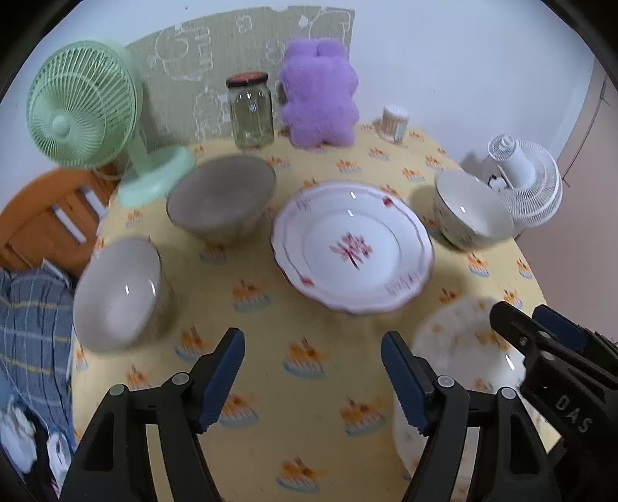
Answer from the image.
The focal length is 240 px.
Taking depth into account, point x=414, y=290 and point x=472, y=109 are 62.7 centimetres apart.
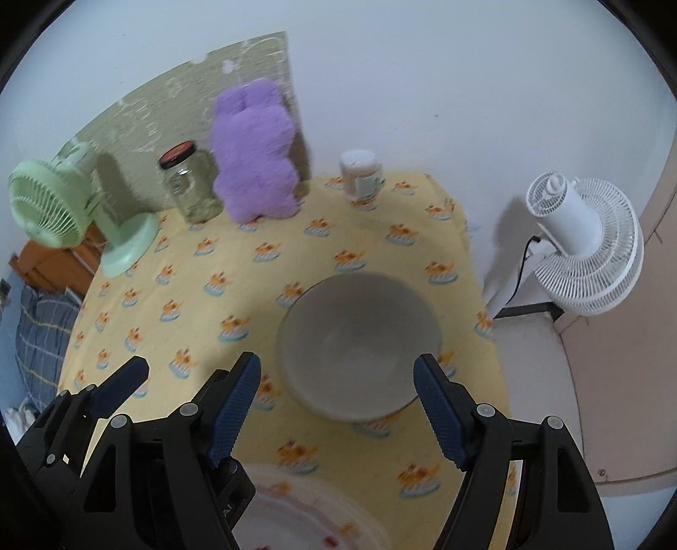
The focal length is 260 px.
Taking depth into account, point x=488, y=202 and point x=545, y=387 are 89.4 centimetres apart.
